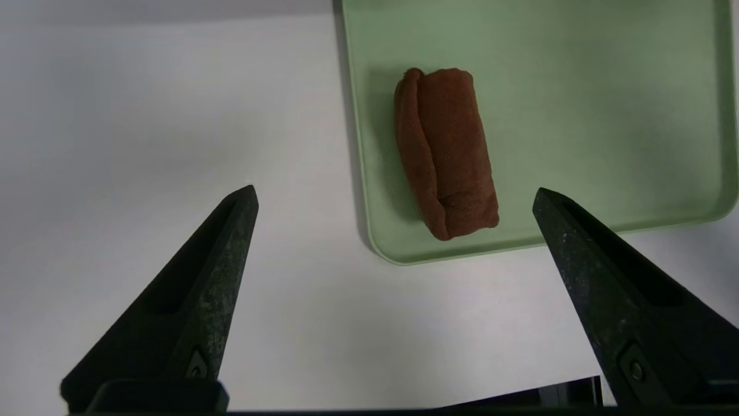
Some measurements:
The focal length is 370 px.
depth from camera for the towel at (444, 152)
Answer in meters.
0.278 meters

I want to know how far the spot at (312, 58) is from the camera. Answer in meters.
0.320 meters

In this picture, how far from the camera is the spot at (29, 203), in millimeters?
293 millimeters

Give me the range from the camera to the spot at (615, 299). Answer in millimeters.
84 millimeters

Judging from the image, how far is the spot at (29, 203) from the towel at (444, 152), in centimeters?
32.9 centimeters

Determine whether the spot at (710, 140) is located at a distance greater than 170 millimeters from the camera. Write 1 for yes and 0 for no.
1

